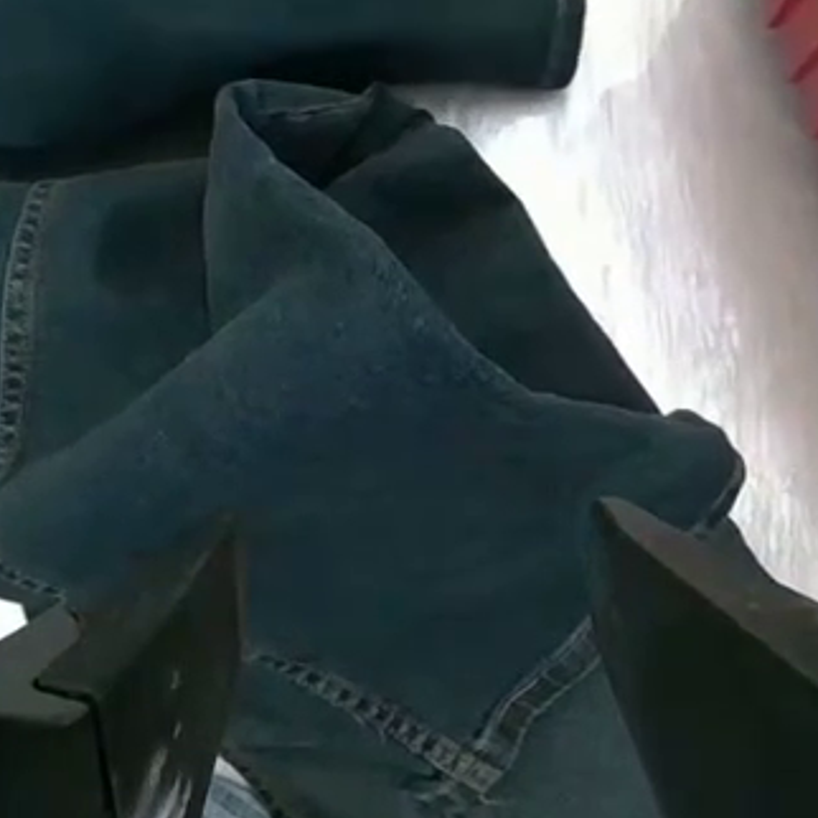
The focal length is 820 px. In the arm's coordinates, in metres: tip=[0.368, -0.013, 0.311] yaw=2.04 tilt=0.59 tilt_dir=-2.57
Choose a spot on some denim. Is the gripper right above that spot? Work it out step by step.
Denim: at (278, 339)
Going straight down, the gripper lands at: (405, 571)
Error right in the picture ≈ -0.033 m
Error up in the picture ≈ 0.058 m
Picture right, in the arm's axes = (cos(yaw), sin(yaw)) = (cos(2.04), sin(2.04)) = (-0.452, 0.892)
Picture up, in the arm's axes = (-sin(yaw), cos(yaw)) = (-0.892, -0.452)
Move = error right × picture right + error up × picture up = -0.033 × (-0.452, 0.892) + 0.058 × (-0.892, -0.452) = (-0.037, -0.056) m
Target = tip + move = (0.368, -0.013) + (-0.037, -0.056) = (0.331, -0.069) m
Length of the move = √((-0.037)² + (-0.056)²) = 0.067 m
Lined up (within 0.02 m)? 0.067 ≥ 0.02, so no
